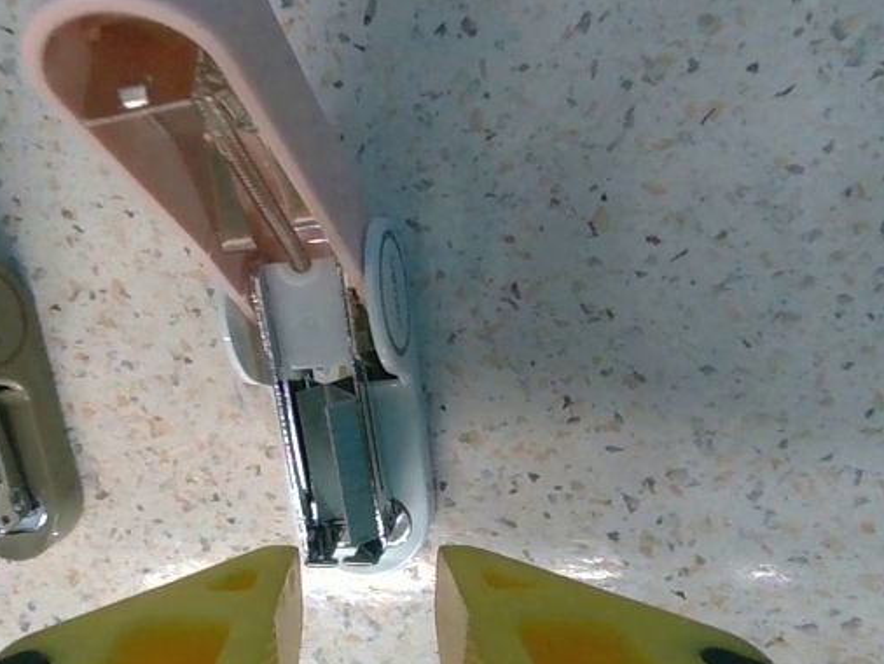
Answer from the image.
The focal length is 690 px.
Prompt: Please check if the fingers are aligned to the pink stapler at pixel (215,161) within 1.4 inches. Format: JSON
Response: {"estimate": false}

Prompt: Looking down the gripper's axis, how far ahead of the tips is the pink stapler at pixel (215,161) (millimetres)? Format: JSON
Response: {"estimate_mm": 21}

